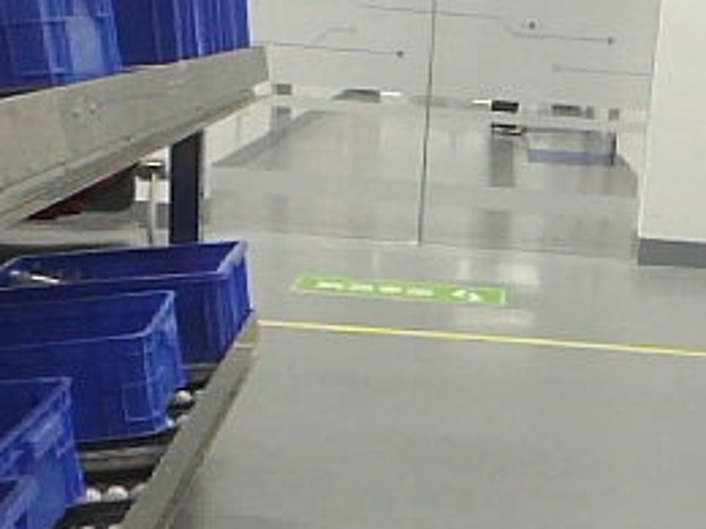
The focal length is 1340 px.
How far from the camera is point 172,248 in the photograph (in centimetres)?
272.7

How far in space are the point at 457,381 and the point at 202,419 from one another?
5.179 ft

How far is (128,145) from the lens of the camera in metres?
1.596

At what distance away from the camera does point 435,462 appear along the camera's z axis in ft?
9.874

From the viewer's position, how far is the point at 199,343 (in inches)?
96.85

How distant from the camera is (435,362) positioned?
3.846m

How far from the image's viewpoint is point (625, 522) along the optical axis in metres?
2.684

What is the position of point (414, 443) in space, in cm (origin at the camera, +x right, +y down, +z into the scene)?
(14.5, 42.4, 313.7)

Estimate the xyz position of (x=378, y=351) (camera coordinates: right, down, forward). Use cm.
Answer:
(7.8, 25.8, 395.9)

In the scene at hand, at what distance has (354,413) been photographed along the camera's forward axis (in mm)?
3338

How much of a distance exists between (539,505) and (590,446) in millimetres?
449

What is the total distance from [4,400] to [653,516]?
58.24 inches

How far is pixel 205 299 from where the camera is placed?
8.020ft

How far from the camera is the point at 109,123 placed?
5.007 feet

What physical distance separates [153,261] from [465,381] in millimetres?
1224

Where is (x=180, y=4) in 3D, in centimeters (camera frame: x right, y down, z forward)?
(-24.0, -36.6, 195.2)
